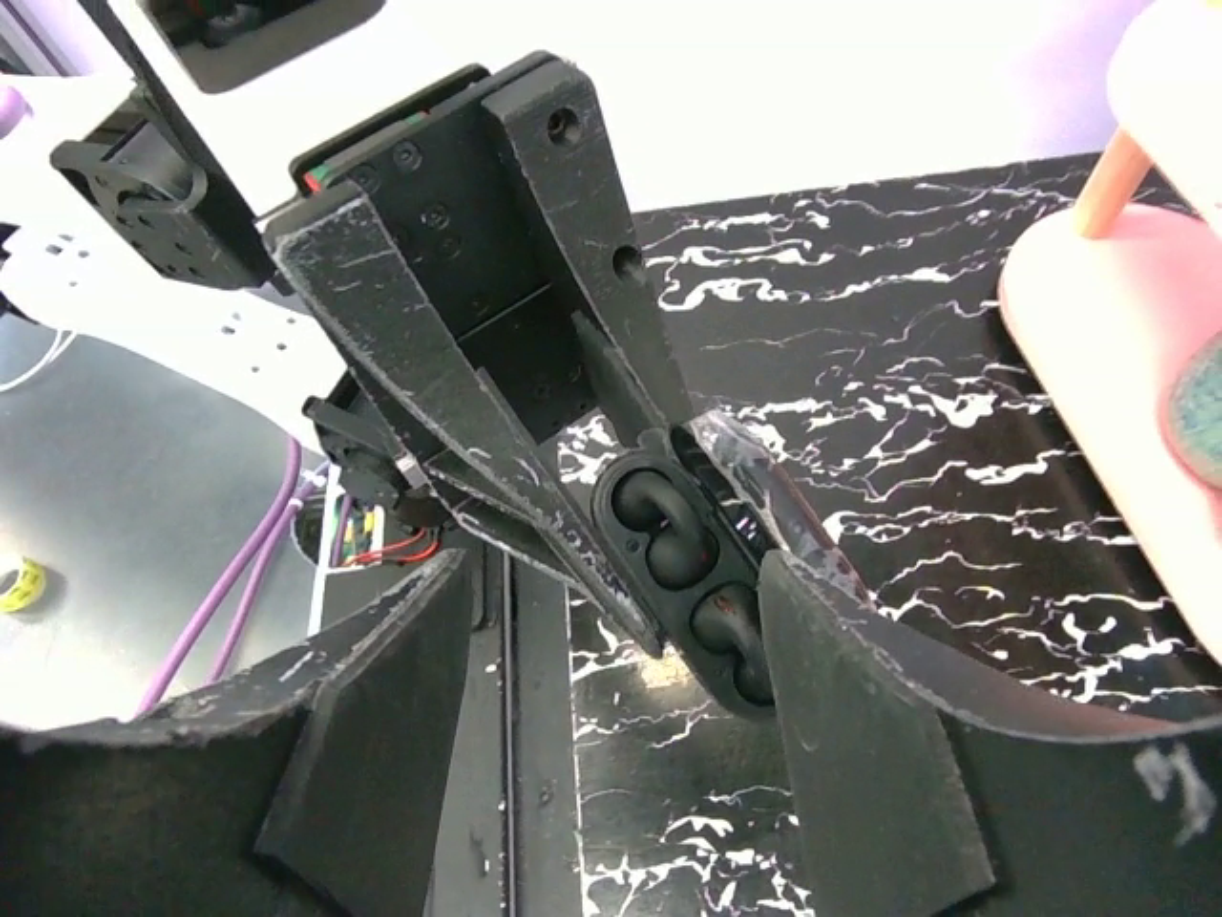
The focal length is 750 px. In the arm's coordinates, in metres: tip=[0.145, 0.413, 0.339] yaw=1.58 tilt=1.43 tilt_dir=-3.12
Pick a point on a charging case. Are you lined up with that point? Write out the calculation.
Charging case: at (692, 583)
Where the gripper would land if lowered straight down: (619, 604)
Offset right in the picture ~ 0.016 m
Offset up in the picture ~ 0.001 m
Picture right, in the arm's axes = (cos(yaw), sin(yaw)) = (cos(1.58), sin(1.58)) = (-0.009, 1.000)
Picture up, in the arm's axes = (-sin(yaw), cos(yaw)) = (-1.000, -0.009)
Move = offset right * picture right + offset up * picture up = 0.016 * (-0.009, 1.000) + 0.001 * (-1.000, -0.009) = (-0.001, 0.016) m
Target = tip + move = (0.145, 0.413) + (-0.001, 0.016) = (0.144, 0.429) m
Length of the move = sqrt((-0.001)**2 + 0.016**2) = 0.016 m
Lined up (within 0.02 m)? 0.016 < 0.02, so yes
